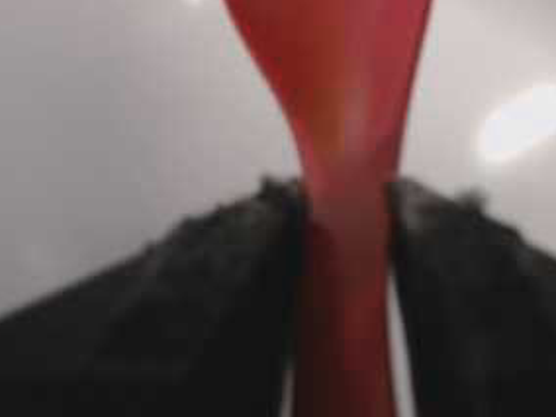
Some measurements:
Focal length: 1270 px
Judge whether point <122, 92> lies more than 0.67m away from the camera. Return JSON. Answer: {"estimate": false}
